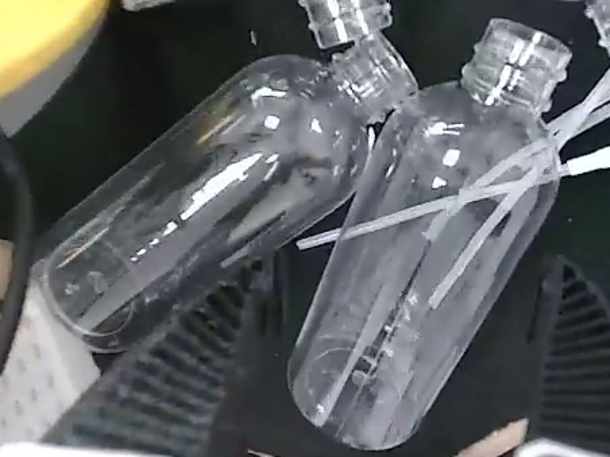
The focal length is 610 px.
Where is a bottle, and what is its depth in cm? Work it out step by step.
Location: (269, 154)
Opposite edges: (178, 122), (276, 248)
Apparent span = √((276 − 178)² + (248 − 122)²) = 160 px
Real span ≈ 4.6 cm
Depth = focal length × real span ÷ apparent span = 610 × 4.6 ÷ 160 = 17.5 cm
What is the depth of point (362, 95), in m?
0.16
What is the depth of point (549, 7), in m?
0.15
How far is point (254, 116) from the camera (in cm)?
16.1
